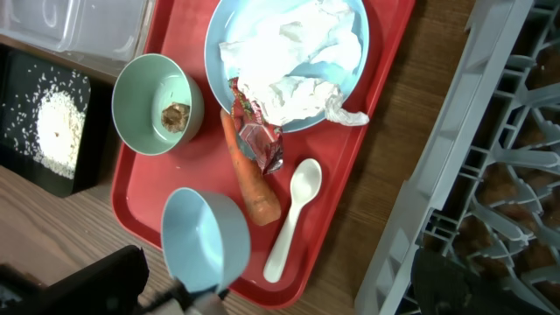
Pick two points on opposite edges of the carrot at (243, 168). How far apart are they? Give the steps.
Actual size ≈ 12.2 cm
Edge pixels: (222, 124), (270, 221)
Size in pixels = √((270 - 222)² + (221 - 124)²) = 108 px
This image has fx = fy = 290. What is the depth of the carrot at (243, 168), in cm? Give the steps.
Depth = focal length × actual size / size in pixels = 290 × 12.2 / 108 = 32.8 cm
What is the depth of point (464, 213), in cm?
26.1
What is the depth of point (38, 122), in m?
0.465
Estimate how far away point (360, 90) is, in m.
0.297
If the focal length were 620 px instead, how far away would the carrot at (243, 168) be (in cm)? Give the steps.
Depth = focal length × actual size / size in pixels = 620 × 12.2 / 108 = 70.0 cm
